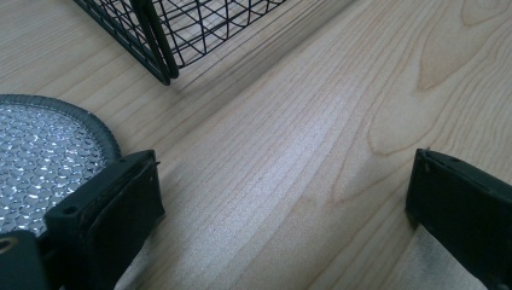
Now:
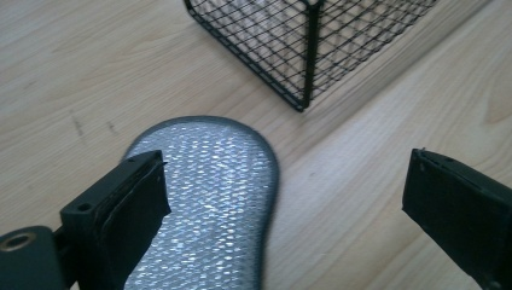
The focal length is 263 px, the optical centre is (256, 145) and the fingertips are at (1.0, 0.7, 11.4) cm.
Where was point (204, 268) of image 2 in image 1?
out of view
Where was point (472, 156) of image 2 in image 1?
[404, 134]
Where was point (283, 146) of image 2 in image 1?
[142, 137]
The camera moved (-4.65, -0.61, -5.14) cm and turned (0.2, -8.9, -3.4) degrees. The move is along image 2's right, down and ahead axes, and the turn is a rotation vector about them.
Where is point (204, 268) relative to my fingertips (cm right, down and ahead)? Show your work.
In image 1: out of view, so can't triangulate
Estimated depth ≈ 12.6 cm
Right of the camera = (x − centre x) × depth / focal length = (204 − 256) × 12.6 / 263 = -2.5 cm
Down from the camera = (y − centre y) × depth / focal length = (268 − 145) × 12.6 / 263 = 5.9 cm
From the fingertips = (right, down, depth) − fingertips = (-2.5, 5.9, 12.6) − (1.0, 0.7, 11.4) = (-3.5, 5.2, 1.2) cm
Between the fingers? no
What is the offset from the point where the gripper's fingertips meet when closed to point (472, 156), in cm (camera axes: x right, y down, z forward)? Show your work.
In image 1: (404, 134)
Lens distortion: small
Without the rotation = (404, 134) rotated by (-0.2, 8.9, 3.4) degrees = (464, 145)
Parallax in y = 145 − 156 = -11 px
Pixels from centre = 145 − 145 = 0 px
Depth = (focal length × move down − pixels from centre × move ahead) / parallax = (263 × (-0.61) − 0 × (-5.14)) / (-11) = (-160.43 − 0) / (-11) = -160.43 / (-11) = 14.6 cm
Right of the camera ≈ 12.2 cm
Down from the camera ≈ 0.6 cm
From the fingertips = (right, down, depth) − fingertips = (12.2, 0.6, 14.6) − (1.0, 0.7, 11.4) = (11.2, -0.1, 3.2) cm
Between the fingers? no
